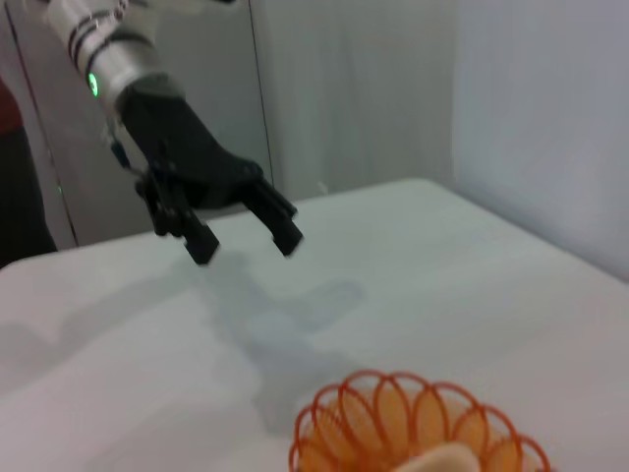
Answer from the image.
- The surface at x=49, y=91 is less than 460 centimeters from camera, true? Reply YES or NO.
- YES
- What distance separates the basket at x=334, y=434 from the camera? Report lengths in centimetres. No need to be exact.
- About 38 centimeters
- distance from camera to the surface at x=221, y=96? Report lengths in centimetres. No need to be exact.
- About 218 centimeters
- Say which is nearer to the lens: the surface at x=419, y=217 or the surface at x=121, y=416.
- The surface at x=121, y=416
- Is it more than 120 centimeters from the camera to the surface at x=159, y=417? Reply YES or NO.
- NO
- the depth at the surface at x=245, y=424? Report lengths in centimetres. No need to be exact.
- About 46 centimeters
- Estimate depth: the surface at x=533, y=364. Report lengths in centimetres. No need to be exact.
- About 51 centimeters
